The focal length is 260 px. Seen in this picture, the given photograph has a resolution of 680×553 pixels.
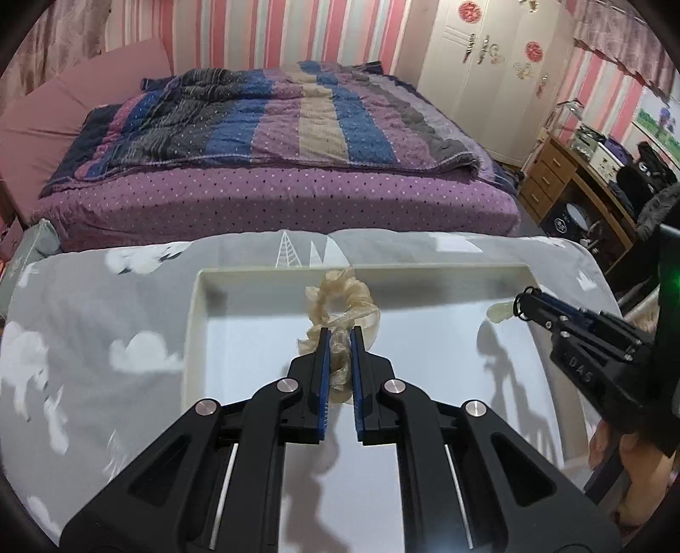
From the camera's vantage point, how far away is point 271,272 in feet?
0.61

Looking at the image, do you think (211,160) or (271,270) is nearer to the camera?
(271,270)

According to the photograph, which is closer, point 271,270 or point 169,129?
point 271,270

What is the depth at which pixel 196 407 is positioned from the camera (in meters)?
0.06

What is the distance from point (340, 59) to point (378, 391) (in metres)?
2.67

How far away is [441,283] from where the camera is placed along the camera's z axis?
22.8 cm

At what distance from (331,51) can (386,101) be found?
4.143ft

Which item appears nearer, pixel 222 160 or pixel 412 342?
pixel 412 342

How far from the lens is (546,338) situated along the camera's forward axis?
208mm

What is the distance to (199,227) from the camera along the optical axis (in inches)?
30.01

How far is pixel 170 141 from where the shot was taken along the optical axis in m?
0.72

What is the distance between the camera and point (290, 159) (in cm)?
76.0

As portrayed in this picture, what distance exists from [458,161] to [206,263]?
35.97 inches

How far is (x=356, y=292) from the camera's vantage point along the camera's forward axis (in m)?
0.13

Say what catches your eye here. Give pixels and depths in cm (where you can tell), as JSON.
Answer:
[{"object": "white tray", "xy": [196, 306], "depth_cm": 16.3}, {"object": "white wardrobe", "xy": [489, 64]}, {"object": "black tie", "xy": [518, 307]}, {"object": "beige sheer scrunchie", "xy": [340, 298], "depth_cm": 13.3}, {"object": "wooden desk", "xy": [565, 179]}, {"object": "grey cloud-print cloth", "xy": [106, 340]}]

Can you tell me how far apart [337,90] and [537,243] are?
52.83 inches

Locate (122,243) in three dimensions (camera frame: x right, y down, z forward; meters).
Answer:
(-0.802, -0.105, 0.720)

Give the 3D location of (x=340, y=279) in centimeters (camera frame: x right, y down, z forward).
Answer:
(0.0, 0.4, 13.3)
